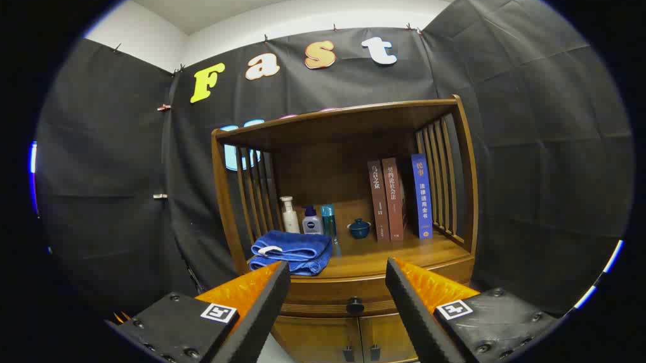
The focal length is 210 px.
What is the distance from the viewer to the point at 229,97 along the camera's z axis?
3.775ft

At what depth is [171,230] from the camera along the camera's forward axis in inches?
42.29

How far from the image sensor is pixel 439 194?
53.6cm

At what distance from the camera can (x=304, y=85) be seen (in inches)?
45.23

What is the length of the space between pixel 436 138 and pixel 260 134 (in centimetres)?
48.4

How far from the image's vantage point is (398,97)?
1096mm

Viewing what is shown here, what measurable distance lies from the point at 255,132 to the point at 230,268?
3.900 feet

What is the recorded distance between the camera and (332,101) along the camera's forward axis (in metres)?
1.135

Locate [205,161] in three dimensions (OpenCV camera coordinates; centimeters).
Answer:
(-73.7, -13.5, 114.4)

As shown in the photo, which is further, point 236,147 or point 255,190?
point 255,190

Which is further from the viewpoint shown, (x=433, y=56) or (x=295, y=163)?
(x=433, y=56)

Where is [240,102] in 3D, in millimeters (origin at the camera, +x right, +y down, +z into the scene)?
(-527, -562, 1152)

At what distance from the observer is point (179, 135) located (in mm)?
1113

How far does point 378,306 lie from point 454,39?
5.164 feet

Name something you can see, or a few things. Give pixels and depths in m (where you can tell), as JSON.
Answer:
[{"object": "bench", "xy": [402, 254]}, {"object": "folded blue towel", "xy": [292, 252], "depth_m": 0.456}, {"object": "round dark knob", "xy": [355, 305], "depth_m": 0.333}, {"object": "small lidded cup", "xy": [359, 229], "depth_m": 0.612}]

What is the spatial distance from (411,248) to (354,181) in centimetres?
34.8

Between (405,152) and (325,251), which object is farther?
(405,152)

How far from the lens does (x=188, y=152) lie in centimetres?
111.3
